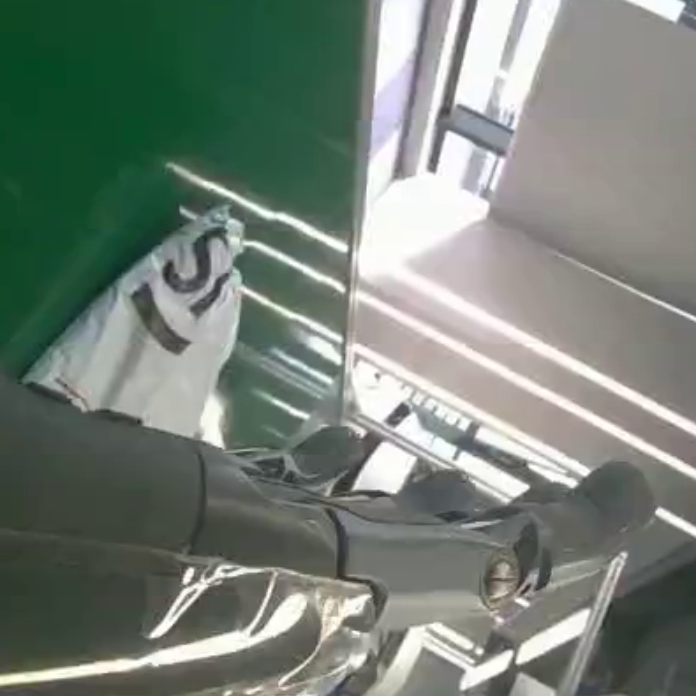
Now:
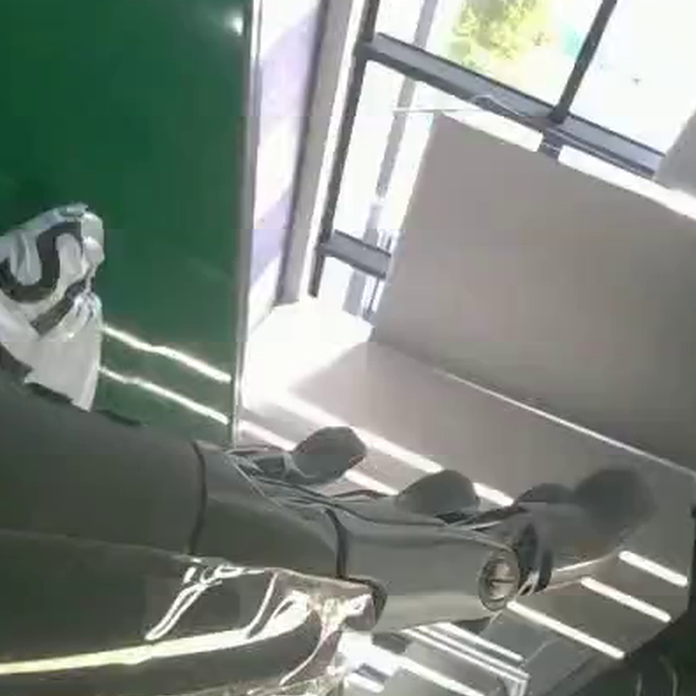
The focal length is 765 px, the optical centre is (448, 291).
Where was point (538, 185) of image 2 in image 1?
[676, 64]
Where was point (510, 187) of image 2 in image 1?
[645, 65]
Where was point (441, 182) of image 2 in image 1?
[570, 55]
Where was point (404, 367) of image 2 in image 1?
[520, 247]
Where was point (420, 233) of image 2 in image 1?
[543, 112]
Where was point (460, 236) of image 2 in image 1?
[587, 114]
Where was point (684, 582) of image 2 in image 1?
out of view
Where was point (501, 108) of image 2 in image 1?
out of view
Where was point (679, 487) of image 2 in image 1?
out of view
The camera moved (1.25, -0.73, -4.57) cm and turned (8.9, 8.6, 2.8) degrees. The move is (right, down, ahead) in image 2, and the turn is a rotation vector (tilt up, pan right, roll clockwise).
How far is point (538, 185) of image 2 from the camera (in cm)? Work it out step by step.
Match in image 1: (676, 64)
Lens distortion: small
Corrected for the turn = (676, 64) rotated by (-8.9, -8.6, -2.8) degrees = (542, 186)
Shift in x = 542 - 538 = 4 px, too small to triangulate
Estimated depth ≈ 361.9 cm
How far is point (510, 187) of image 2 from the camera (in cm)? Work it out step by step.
Match in image 1: (645, 65)
Lens distortion: small
Corrected for the turn = (645, 65) rotated by (-8.9, -8.6, -2.8) degrees = (514, 188)
Shift in x = 514 - 510 = 4 px, too small to triangulate
Estimated depth ≈ 368.3 cm
